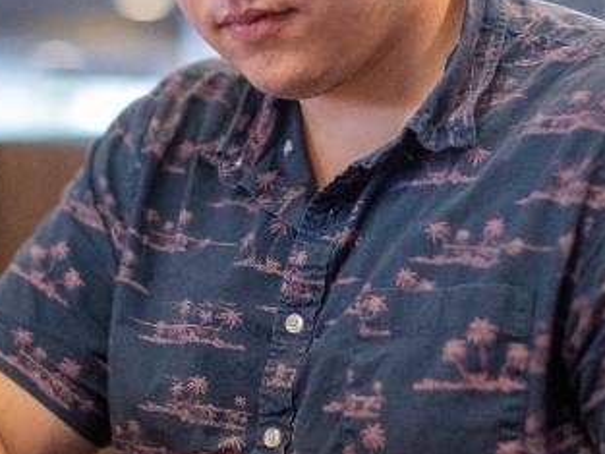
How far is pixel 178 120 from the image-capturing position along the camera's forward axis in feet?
4.97

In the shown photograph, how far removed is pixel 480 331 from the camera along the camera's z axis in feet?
3.90

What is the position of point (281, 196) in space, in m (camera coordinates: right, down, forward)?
(-0.02, -0.02, 1.39)

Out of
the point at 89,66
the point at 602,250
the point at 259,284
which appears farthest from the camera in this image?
the point at 89,66

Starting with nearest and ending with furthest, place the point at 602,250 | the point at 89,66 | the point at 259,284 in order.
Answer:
the point at 602,250 → the point at 259,284 → the point at 89,66

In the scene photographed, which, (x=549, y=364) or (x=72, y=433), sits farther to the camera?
(x=72, y=433)

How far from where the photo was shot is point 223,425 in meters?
1.37

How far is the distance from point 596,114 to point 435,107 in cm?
13

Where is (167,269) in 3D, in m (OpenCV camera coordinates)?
(-0.11, 0.03, 1.44)

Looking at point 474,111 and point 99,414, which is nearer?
point 474,111

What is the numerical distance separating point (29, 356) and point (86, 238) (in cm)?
11

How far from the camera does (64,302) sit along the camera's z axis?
153 centimetres

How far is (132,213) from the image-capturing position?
1478mm

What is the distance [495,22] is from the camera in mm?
1343

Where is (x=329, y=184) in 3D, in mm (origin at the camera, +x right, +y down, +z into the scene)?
(20, -32, 1331)

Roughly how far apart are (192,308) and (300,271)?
117 mm

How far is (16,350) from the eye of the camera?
151cm

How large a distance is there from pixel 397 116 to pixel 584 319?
0.29m

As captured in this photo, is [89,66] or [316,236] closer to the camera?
[316,236]

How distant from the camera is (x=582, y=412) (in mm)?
1163

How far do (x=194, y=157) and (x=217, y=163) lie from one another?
0.10ft

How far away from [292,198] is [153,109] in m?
0.23

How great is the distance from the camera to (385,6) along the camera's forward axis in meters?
1.32
